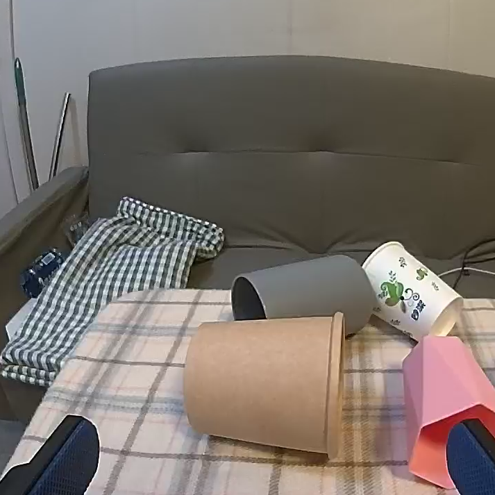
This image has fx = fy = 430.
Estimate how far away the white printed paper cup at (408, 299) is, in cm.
36.7
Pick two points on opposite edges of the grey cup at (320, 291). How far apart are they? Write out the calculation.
Physical size ≈ 11.6 cm
Endpoints: (234, 279), (377, 299)
Size in the image = √((377 − 234)² + (299 − 279)²) = 144 px
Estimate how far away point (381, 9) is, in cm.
82.3
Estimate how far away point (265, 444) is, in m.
0.25
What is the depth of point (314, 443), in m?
0.23
